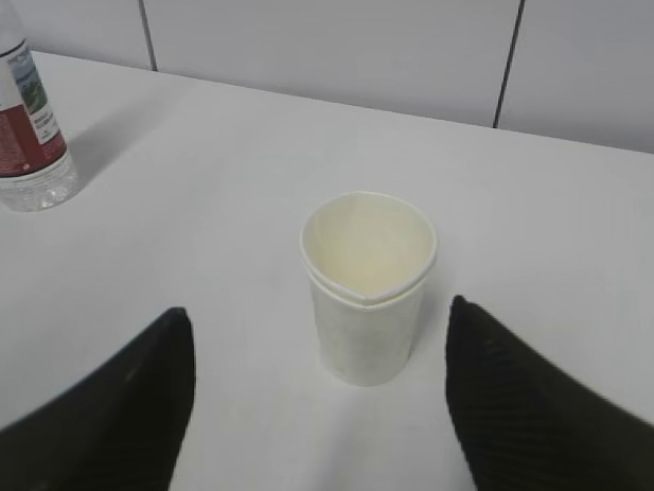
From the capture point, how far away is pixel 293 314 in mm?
345

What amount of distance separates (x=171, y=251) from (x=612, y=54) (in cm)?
41.2

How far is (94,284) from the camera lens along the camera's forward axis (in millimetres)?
371

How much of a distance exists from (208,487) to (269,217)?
8.35 inches

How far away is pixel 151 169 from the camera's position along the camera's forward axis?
0.479m

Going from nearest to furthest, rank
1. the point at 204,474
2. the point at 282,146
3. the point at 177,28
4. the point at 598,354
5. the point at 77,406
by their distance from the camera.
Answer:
the point at 77,406, the point at 204,474, the point at 598,354, the point at 282,146, the point at 177,28

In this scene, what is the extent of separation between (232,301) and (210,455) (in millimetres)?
106

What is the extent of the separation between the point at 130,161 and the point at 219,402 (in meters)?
0.282

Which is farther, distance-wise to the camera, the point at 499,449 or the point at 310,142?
the point at 310,142

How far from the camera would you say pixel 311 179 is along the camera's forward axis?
457 millimetres

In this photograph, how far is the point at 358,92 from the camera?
0.565 m

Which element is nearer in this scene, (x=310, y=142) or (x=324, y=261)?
(x=324, y=261)

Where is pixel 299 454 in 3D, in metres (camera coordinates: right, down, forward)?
(-0.014, 0.108, 0.274)

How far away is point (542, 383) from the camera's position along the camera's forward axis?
3.28 inches

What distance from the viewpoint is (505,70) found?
49.6 cm

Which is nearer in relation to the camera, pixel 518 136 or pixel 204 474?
pixel 204 474

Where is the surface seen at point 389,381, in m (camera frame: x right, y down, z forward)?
(0.036, 0.078, 0.305)

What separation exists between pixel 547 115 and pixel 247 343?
37.4 centimetres

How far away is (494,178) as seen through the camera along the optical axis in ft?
1.479

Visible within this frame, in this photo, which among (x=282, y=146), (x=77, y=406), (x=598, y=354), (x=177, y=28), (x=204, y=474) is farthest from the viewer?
(x=177, y=28)

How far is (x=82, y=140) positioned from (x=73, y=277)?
20.2 centimetres

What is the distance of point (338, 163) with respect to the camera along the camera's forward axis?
47.5 cm

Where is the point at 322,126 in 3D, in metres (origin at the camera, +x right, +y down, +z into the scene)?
(-0.004, -0.121, 0.526)
